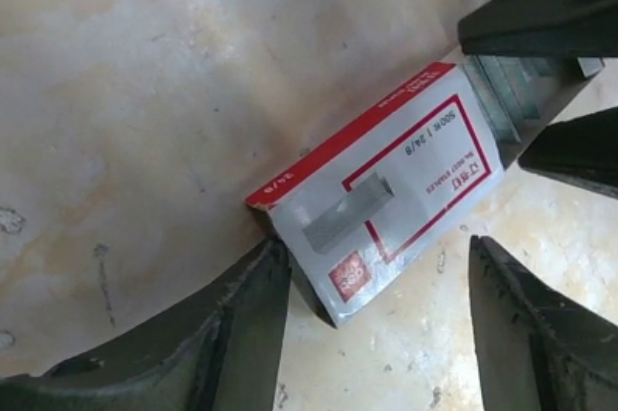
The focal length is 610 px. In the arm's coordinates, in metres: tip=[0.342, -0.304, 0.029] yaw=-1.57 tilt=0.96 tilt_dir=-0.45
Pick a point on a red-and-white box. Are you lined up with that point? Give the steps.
Red-and-white box: pixel (361, 205)
Spot straight below the gripper: (368, 249)
Error right in the picture: about -0.002 m
Error up in the picture: about 0.012 m
Picture right, in the arm's axes = (cos(yaw), sin(yaw)) = (cos(-1.57), sin(-1.57)) = (0.001, -1.000)
Picture up, in the arm's axes = (-sin(yaw), cos(yaw)) = (1.000, 0.001)
Move = error right * picture right + error up * picture up = -0.002 * (0.001, -1.000) + 0.012 * (1.000, 0.001) = (0.012, 0.002) m
Target = tip + move = (0.342, -0.304) + (0.012, 0.002) = (0.354, -0.302) m
Distance to move = sqrt(0.012^2 + 0.002^2) = 0.012 m
Lined up (within 0.02 m)? 0.012 < 0.02, so yes
